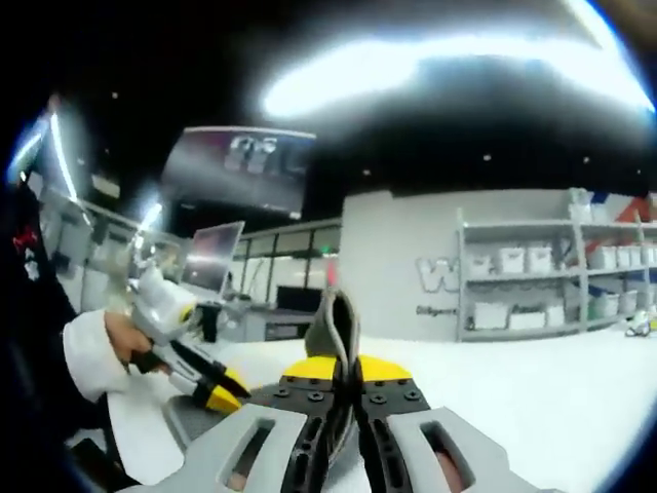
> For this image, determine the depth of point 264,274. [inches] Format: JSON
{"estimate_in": 186.7}
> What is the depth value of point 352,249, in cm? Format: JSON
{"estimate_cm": 319.3}
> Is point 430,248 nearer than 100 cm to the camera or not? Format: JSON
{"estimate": false}
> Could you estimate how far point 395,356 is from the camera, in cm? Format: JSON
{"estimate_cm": 68.1}
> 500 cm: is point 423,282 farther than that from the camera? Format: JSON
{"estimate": false}
